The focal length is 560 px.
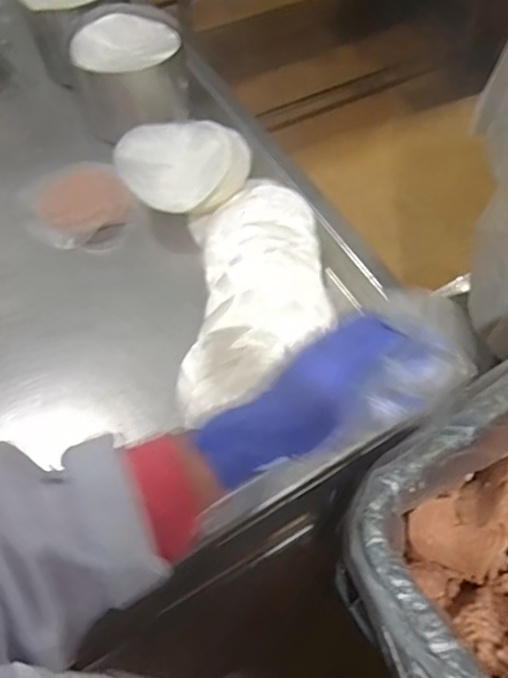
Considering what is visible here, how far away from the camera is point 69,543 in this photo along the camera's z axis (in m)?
0.329

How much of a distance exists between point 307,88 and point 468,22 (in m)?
0.671

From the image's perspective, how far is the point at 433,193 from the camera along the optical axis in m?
1.771

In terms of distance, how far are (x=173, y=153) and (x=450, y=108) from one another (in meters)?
1.739

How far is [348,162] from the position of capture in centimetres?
182.9

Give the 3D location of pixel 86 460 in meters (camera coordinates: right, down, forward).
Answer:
(-0.103, 0.075, 0.351)

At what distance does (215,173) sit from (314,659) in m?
0.933

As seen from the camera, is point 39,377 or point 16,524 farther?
point 39,377

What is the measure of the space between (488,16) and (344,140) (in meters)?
0.720

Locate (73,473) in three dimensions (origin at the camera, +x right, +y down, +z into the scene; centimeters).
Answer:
(-11.0, 8.2, 34.7)

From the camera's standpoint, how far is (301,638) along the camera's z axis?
3.550 feet

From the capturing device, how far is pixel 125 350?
23.41 inches

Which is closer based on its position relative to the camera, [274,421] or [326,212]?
[274,421]

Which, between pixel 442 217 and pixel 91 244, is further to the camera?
pixel 442 217

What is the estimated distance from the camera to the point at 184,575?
1006 millimetres

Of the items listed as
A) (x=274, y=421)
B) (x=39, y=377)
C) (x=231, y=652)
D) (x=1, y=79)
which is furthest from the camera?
(x=231, y=652)

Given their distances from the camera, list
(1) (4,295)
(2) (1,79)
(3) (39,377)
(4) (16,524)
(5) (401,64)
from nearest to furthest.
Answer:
(4) (16,524) → (3) (39,377) → (1) (4,295) → (2) (1,79) → (5) (401,64)

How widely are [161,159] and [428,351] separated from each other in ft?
1.330

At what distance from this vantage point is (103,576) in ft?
1.082

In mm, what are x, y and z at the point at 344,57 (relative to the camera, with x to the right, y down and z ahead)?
(343, -1053, 2074)

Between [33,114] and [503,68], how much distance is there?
0.728 meters

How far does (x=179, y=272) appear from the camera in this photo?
0.633 metres

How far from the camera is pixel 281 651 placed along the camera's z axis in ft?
3.560
